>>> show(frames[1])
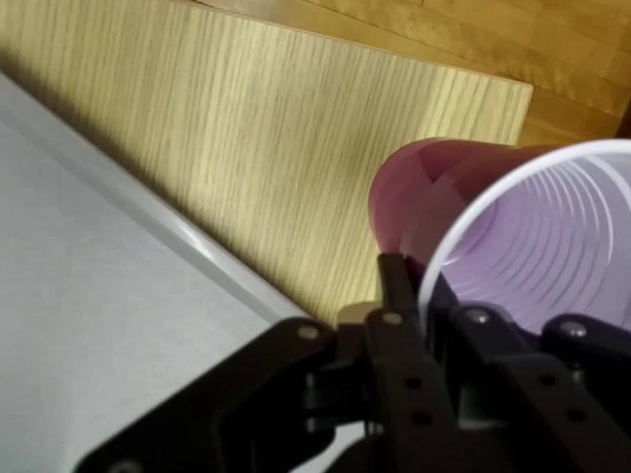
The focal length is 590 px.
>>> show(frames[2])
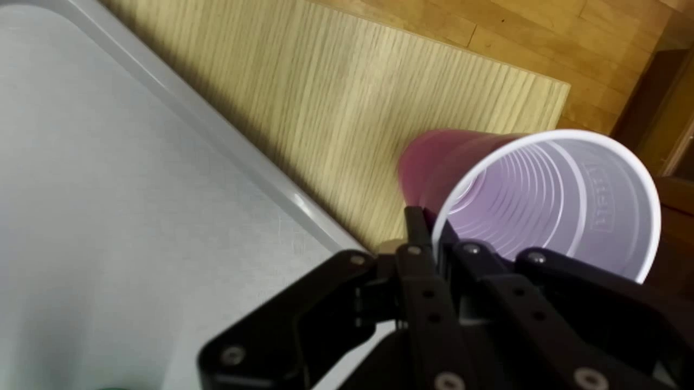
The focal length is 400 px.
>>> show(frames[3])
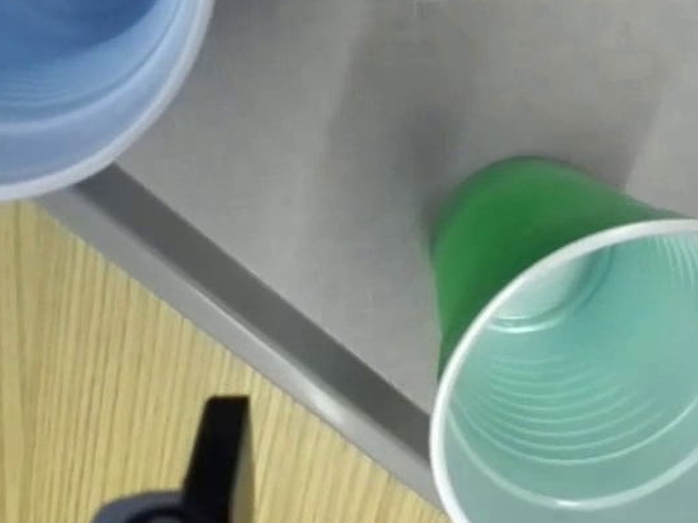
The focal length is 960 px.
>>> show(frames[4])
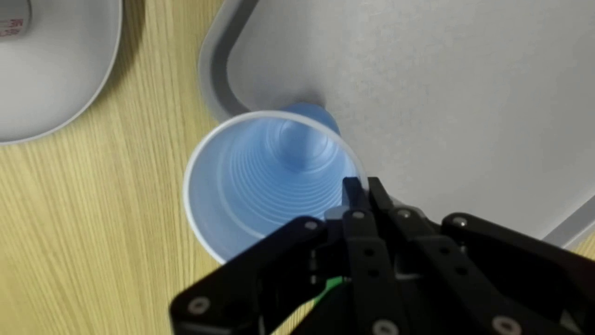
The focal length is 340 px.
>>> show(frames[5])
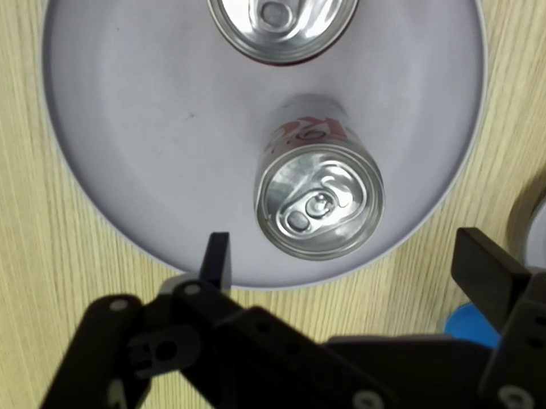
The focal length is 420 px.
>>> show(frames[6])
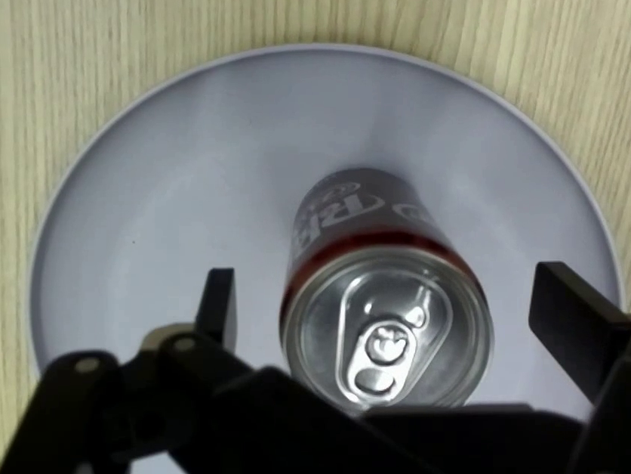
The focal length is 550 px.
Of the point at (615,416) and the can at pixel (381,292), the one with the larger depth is the can at pixel (381,292).
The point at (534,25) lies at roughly twenty-two centimetres from the camera.
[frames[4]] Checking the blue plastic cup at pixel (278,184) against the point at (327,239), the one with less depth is the point at (327,239).
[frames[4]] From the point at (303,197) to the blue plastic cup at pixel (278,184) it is two centimetres.
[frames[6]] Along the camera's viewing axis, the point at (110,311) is twenty-six centimetres out.
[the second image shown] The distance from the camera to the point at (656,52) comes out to one hundred seven centimetres.
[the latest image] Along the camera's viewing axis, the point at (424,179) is twenty-four centimetres out.
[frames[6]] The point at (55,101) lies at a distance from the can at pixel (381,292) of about seventeen centimetres.
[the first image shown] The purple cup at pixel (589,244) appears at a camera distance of twenty centimetres.
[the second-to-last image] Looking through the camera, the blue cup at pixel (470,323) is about thirty centimetres away.
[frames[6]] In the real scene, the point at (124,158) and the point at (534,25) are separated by seventeen centimetres, point to point.
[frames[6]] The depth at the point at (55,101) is twenty-three centimetres.
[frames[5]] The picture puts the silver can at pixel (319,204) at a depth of seventeen centimetres.
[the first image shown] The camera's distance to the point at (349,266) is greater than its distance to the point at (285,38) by five centimetres.
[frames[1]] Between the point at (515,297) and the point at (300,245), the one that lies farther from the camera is the point at (300,245).
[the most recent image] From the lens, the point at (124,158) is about twenty-three centimetres away.
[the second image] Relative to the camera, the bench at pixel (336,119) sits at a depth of twenty-six centimetres.
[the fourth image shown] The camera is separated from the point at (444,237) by eleven centimetres.
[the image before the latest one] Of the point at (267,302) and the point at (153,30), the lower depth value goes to the point at (153,30).
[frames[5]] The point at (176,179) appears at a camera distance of twenty-nine centimetres.
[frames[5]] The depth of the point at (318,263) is thirty centimetres.
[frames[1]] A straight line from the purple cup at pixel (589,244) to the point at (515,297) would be four centimetres long.
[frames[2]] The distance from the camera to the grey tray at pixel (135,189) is twenty-five centimetres.
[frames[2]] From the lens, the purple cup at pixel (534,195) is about twenty-one centimetres away.
